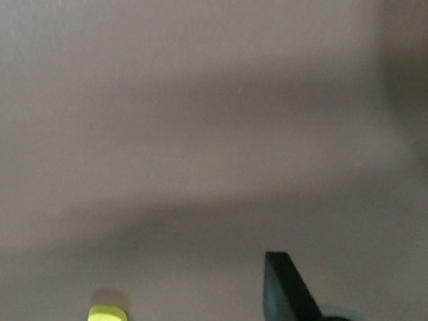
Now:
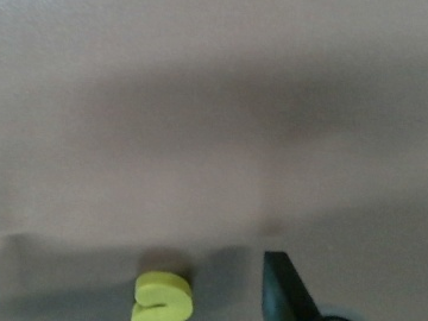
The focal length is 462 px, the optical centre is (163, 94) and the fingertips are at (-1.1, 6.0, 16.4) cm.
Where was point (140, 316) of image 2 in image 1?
out of view
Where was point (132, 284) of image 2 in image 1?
[86, 312]
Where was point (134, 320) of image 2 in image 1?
out of view
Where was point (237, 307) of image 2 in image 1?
out of view
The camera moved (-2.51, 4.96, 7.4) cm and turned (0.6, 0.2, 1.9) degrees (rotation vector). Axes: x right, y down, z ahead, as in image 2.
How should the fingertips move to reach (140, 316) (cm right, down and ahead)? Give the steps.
In image 1: out of view, so can't triangulate
Estimated depth: about 15.2 cm
Right of the camera = (x - centre x) * depth / focal length = (140 - 163) * 15.2 / 462 = -0.8 cm
Down from the camera = (y - centre y) * depth / focal length = (316 - 94) * 15.2 / 462 = 7.3 cm
Offset = (right, down, depth) - fingertips = (-0.8, 7.3, 15.2) - (-1.1, 6.0, 16.4) = (0.3, 1.3, -1.2) cm
Is that point where the fingertips would close? maybe
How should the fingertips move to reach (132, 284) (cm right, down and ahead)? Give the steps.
In image 1: (86, 312)
Lens distortion: small
With the camera's turn undone = (86, 312) rotated by (-0.6, -0.2, -1.9) degrees = (91, 321)
Parallax in x = 91 - 132 = -41 px
Pixels from centre = 91 - 163 = -72 px
Depth = (focal length * move right - pixels from centre * move ahead) / parallax = (462 * (-2.51) - (-72) * 7.4) / (-41) = (-1159.62 - (-532.8)) / (-41) = -626.82 / (-41) = 15.3 cm
Right of the camera = (x - centre x) * depth / focal length = (132 - 163) * 15.3 / 462 = -1.0 cm
Down from the camera = (y - centre y) * depth / focal length = (284 - 94) * 15.3 / 462 = 6.3 cm
Offset = (right, down, depth) - fingertips = (-1.0, 6.3, 15.3) - (-1.1, 6.0, 16.4) = (0.1, 0.3, -1.1) cm
Is that point where the fingertips would close? yes
